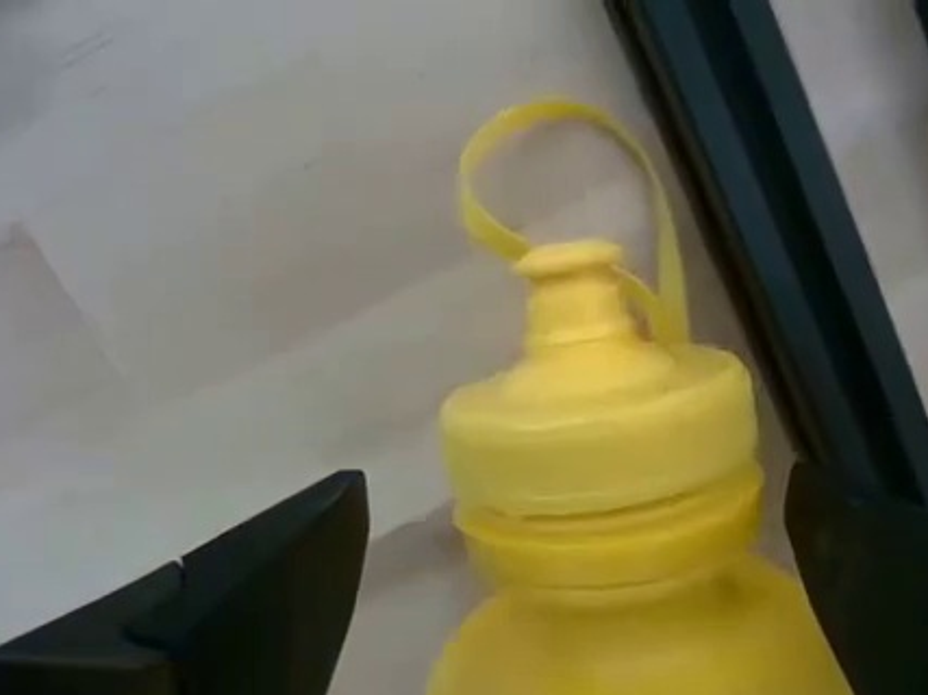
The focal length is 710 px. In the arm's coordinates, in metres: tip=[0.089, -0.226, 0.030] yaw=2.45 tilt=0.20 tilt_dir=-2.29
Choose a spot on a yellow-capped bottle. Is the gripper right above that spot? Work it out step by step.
Yellow-capped bottle: at (640, 670)
Spot straight below the gripper: (593, 504)
Error right in the picture ≈ 0.006 m
Error up in the picture ≈ -0.020 m
Picture right, in the arm's axes = (cos(yaw), sin(yaw)) = (cos(2.45), sin(2.45)) = (-0.770, 0.638)
Picture up, in the arm's axes = (-sin(yaw), cos(yaw)) = (-0.638, -0.770)
Move = error right * picture right + error up * picture up = 0.006 * (-0.770, 0.638) + (-0.020) * (-0.638, -0.770) = (0.008, 0.019) m
New position = tip + move = (0.089, -0.226) + (0.008, 0.019) = (0.097, -0.207) m
Distance to move = sqrt(0.008^2 + 0.019^2) = 0.021 m
Lined up (within 0.02 m)? 0.021 >= 0.02, so no
